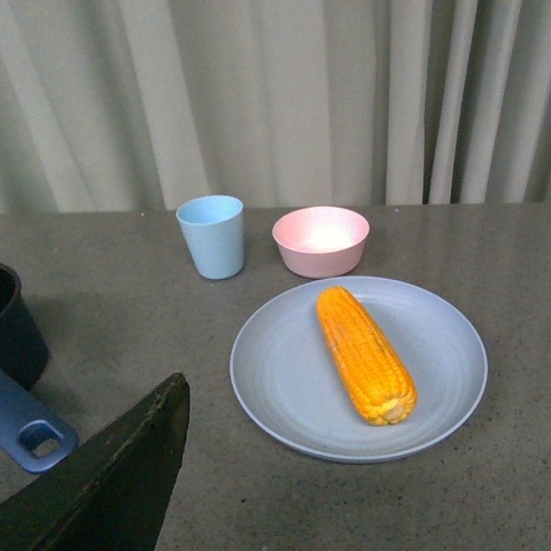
From the end effector fingertips to the corn at x=378, y=383 it is 10.0 inches.
Measured from the fingertips in the gripper frame, the plate at x=286, y=383 lies 2.2 inches to the left, 8.2 inches down and 8.9 inches forward.
